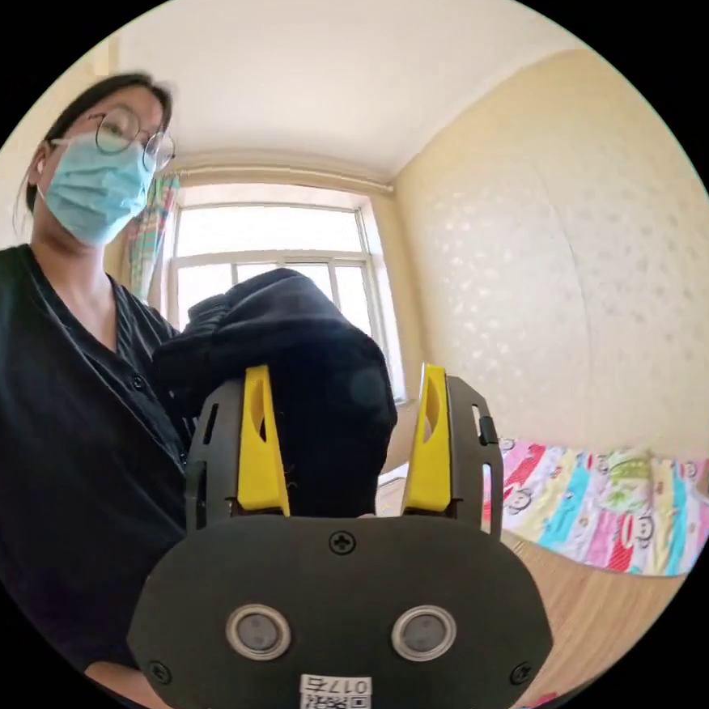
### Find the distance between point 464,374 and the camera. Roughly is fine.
70 in.

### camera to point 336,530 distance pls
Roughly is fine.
2 in.

